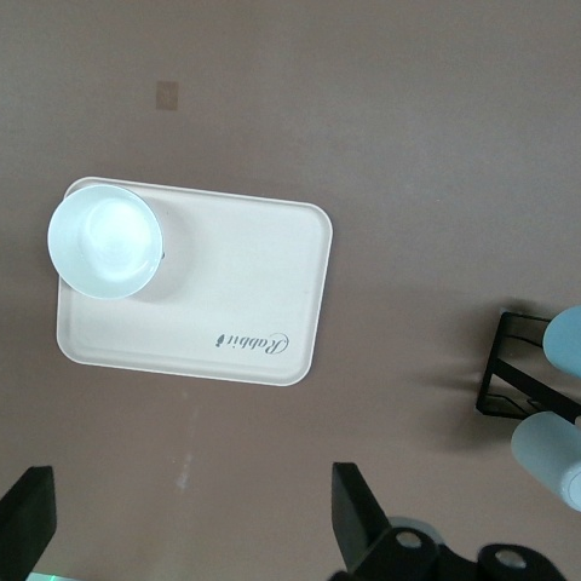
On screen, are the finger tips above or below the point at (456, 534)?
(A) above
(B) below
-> A
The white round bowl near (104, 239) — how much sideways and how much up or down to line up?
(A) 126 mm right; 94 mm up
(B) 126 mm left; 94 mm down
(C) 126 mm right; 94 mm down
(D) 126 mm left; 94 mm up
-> D
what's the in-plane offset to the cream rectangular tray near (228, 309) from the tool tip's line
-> 13 mm right; 11 mm up
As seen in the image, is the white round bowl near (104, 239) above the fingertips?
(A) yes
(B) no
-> A
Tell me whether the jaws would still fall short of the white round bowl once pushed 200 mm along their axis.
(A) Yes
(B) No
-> A
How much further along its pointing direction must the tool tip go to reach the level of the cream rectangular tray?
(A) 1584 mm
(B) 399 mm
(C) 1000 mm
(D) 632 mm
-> B
